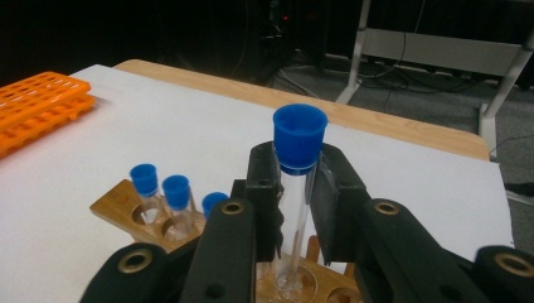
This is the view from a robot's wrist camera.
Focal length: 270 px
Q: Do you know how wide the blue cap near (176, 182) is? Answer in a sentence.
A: The real width of the blue cap near (176, 182) is roughly 0.014 m.
